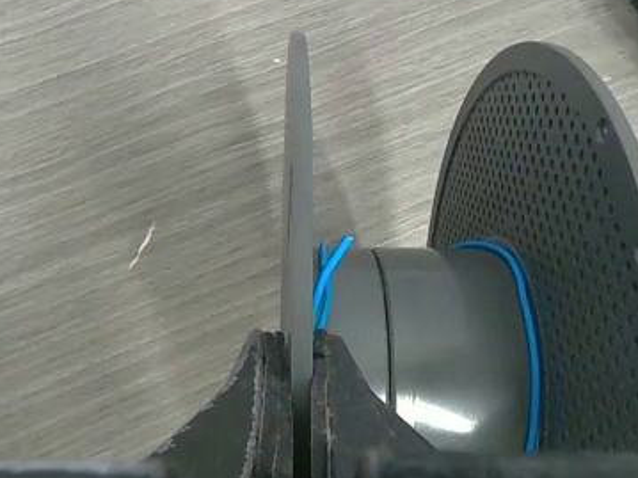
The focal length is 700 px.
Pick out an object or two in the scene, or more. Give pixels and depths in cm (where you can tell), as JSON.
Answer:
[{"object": "bright blue cable", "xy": [535, 368]}, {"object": "hub", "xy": [429, 347], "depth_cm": 17.2}]

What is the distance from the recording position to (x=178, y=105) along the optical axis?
34.2cm

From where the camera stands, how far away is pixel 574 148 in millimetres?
161

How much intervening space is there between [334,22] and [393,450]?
11.88 inches

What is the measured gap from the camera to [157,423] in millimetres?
336

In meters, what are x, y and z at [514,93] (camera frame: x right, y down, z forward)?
(0.053, -0.040, 0.192)

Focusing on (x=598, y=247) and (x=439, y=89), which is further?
(x=439, y=89)

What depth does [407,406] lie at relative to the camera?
0.548 feet

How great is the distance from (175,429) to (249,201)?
117mm

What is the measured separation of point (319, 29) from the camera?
35.2 cm

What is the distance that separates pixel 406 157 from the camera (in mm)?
357

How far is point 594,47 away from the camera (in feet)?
1.222

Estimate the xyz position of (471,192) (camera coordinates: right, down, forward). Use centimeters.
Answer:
(4.8, -1.4, 22.0)

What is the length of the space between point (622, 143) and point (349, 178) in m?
0.214

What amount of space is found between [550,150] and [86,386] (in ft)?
0.819

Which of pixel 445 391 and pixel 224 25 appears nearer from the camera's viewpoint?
pixel 445 391

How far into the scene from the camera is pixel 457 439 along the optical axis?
6.60 inches

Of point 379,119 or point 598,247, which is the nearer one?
point 598,247
